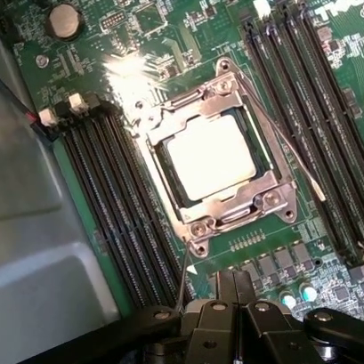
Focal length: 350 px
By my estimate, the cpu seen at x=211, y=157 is 0.20 m from the camera.
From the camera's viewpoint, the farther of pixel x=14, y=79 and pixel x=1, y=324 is pixel x=14, y=79.
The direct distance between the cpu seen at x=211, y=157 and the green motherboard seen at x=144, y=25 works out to 0.09 m.
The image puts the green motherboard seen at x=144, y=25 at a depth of 0.21 m.
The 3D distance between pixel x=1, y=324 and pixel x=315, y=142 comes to 0.17 m.
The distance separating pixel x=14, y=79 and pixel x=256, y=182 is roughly 0.16 m.
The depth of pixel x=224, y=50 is 0.20 m.
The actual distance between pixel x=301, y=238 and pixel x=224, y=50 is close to 0.12 m.
